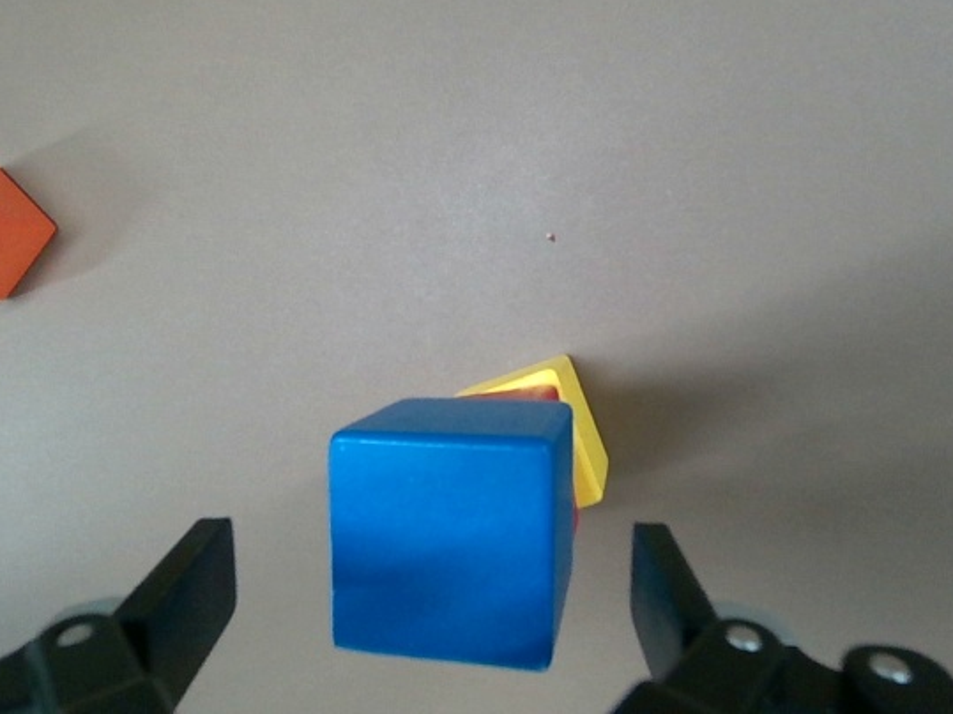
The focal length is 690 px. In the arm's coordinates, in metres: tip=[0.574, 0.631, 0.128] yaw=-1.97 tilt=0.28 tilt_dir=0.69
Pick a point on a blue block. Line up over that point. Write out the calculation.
Blue block: at (451, 488)
Where the gripper would land: (440, 541)
Offset right in the image ≈ 0.010 m
Offset up in the image ≈ 0.020 m
Image right, in the arm's axes = (cos(yaw), sin(yaw)) = (cos(-1.97), sin(-1.97)) = (-0.389, -0.921)
Image up, in the arm's axes = (-sin(yaw), cos(yaw)) = (0.921, -0.389)
Move = offset right × image right + offset up × image up = 0.010 × (-0.389, -0.921) + 0.020 × (0.921, -0.389) = (0.015, -0.017) m
Target = tip + move = (0.574, 0.631) + (0.015, -0.017) = (0.589, 0.614) m
Length of the move = √(0.015² + (-0.017)²) = 0.023 m
Lined up before the move (within 0.02 m)? 0.023 ≥ 0.02, so no
